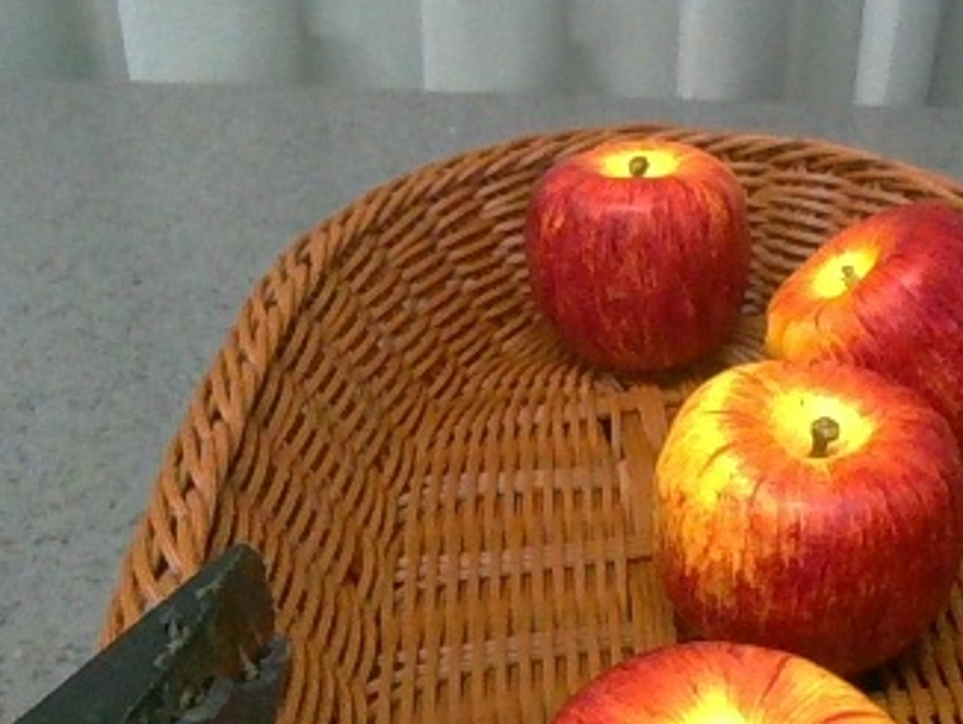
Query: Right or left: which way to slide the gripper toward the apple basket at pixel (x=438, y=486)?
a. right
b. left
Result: b
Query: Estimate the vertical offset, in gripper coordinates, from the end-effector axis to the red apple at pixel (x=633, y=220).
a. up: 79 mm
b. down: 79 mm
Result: b
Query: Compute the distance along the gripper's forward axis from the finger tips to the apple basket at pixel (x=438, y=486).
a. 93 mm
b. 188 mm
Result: b
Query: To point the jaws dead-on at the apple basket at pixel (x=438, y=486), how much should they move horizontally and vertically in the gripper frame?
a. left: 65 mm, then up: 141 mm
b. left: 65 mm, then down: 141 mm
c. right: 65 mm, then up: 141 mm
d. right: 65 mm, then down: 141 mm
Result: b
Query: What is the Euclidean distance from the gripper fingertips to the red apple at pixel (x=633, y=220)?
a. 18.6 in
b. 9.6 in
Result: b
